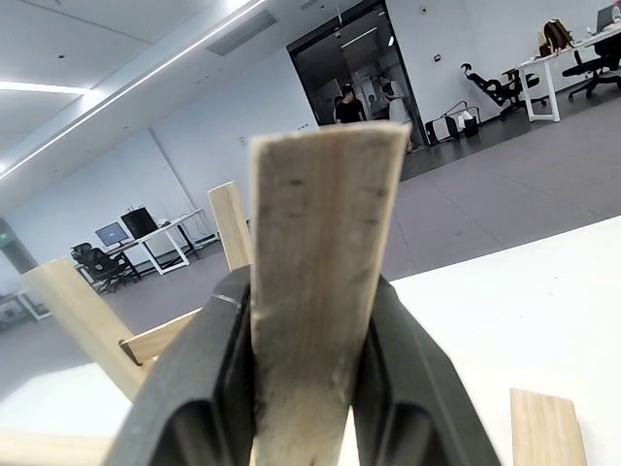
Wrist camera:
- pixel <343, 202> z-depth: 5.6 cm
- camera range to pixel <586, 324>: 25.2 cm
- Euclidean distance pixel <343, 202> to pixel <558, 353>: 28.1 cm
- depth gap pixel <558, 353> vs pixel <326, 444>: 16.1 cm
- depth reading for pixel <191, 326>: 6.2 cm
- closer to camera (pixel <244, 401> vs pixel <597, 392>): pixel <244, 401>
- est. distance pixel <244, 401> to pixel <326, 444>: 2.9 cm
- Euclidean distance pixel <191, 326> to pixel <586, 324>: 32.8 cm
